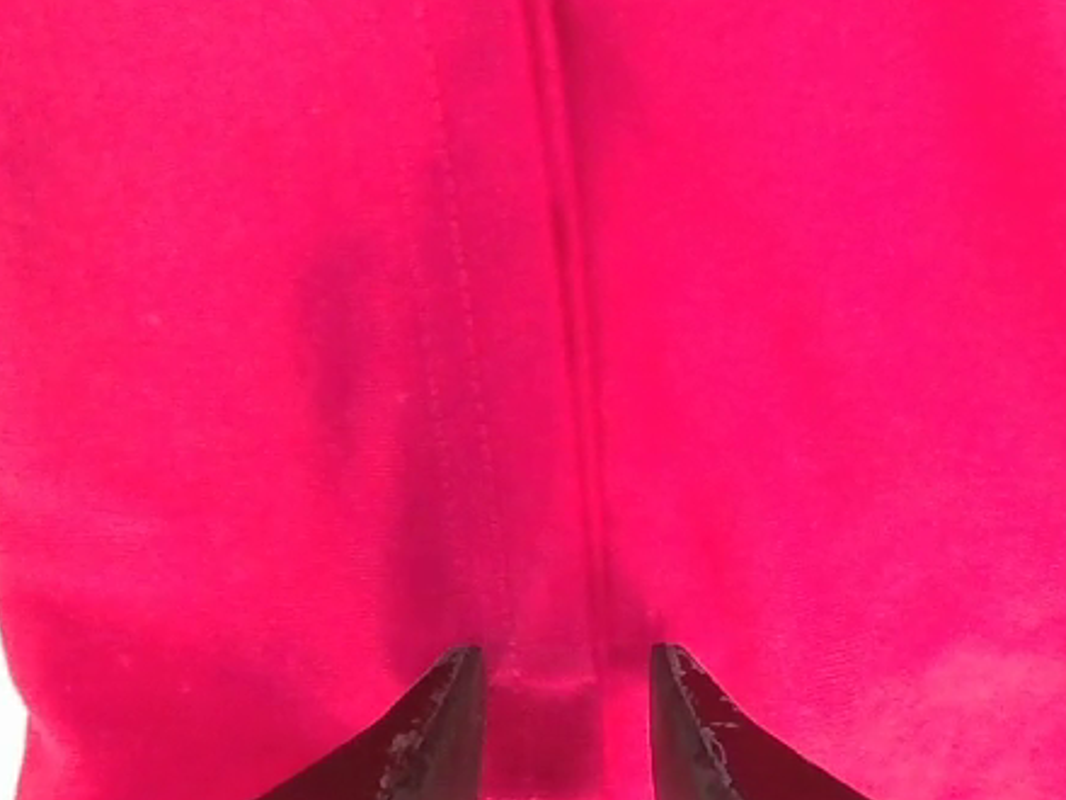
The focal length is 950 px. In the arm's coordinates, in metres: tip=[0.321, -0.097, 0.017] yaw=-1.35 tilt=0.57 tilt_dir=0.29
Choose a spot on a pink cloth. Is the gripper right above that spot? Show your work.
Pink cloth: at (851, 333)
Going straight down, the gripper lands at: (564, 639)
Error right in the picture: about 0.042 m
Error up in the picture: about 0.048 m
Picture right, in the arm's axes = (cos(yaw), sin(yaw)) = (cos(-1.35), sin(-1.35)) = (0.219, -0.976)
Picture up, in the arm's axes = (-sin(yaw), cos(yaw)) = (0.976, 0.219)
Move = error right * picture right + error up * picture up = 0.042 * (0.219, -0.976) + 0.048 * (0.976, 0.219) = (0.056, -0.030) m
Target = tip + move = (0.321, -0.097) + (0.056, -0.030) = (0.377, -0.127) m
Distance to move = sqrt(0.056^2 + (-0.030)^2) = 0.064 m
Lined up (within 0.02 m)? 0.064 >= 0.02, so no
